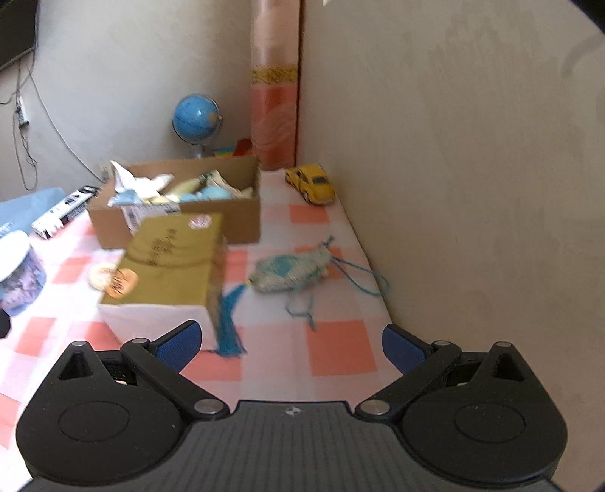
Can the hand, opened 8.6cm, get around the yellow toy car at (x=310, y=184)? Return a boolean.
true
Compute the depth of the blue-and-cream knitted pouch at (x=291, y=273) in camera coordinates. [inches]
The blue-and-cream knitted pouch at (x=291, y=273) appears at a camera distance of 10.7in.
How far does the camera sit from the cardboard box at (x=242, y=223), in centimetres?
Looking through the camera, the cardboard box at (x=242, y=223) is about 32.1cm away.
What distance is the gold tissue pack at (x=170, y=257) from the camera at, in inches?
The depth of the gold tissue pack at (x=170, y=257) is 8.9in.
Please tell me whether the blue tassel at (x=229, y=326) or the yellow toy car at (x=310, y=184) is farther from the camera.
Of the blue tassel at (x=229, y=326) and the yellow toy car at (x=310, y=184), the one sitting further away is the yellow toy car.
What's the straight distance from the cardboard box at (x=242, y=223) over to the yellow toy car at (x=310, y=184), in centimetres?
The direct distance between the cardboard box at (x=242, y=223) and the yellow toy car at (x=310, y=184) works out to 15.1cm.
